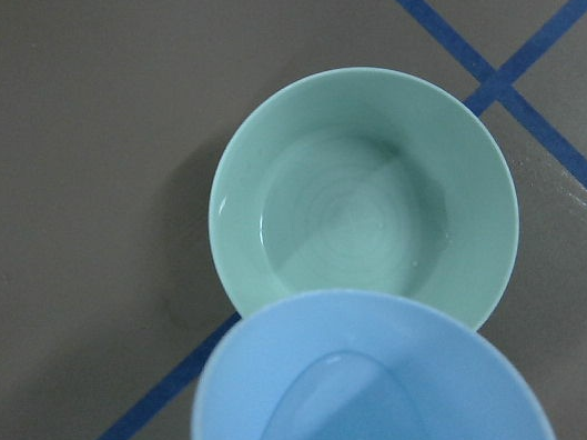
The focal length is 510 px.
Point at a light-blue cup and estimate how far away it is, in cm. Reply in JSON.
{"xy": [337, 385], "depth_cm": 15.8}
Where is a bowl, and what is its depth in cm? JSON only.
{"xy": [360, 180], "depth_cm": 23.6}
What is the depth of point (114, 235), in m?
0.242
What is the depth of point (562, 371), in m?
0.231
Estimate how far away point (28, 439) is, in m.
0.233
